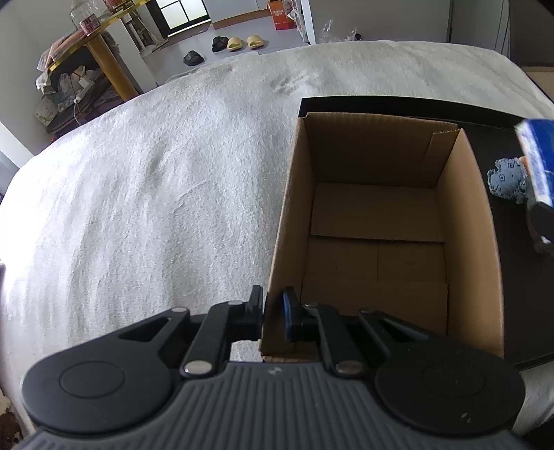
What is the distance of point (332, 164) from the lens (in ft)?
0.790

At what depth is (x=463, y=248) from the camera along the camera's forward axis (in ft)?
0.550

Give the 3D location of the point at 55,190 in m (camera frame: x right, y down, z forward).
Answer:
(-0.550, -0.101, 0.471)

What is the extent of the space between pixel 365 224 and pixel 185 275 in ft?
0.659

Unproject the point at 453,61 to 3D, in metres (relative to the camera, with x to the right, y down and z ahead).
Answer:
(0.394, -0.370, 0.367)

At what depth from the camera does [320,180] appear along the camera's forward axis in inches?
10.31

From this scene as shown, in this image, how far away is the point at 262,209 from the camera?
29.2 centimetres

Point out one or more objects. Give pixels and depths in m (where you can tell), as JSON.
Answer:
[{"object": "pack", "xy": [538, 159]}, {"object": "open cardboard box", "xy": [461, 242], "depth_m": 0.173}, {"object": "white fluffy bed cover", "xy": [156, 194], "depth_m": 0.356}, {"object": "black tray", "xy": [519, 284]}, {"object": "grey-blue soft toy", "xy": [507, 182]}, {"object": "cluttered yellow-legged table", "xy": [112, 68], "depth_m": 0.736}]

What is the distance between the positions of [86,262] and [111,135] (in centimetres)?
33.7

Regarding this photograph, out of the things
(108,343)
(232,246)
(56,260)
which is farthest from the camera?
(56,260)

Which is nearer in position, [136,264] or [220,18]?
[136,264]

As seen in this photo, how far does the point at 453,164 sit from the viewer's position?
0.185 meters

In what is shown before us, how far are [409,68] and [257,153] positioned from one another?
14.28 inches

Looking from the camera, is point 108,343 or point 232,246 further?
point 232,246

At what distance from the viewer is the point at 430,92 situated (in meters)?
0.339

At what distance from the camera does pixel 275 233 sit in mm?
274

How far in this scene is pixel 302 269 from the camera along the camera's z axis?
216 millimetres
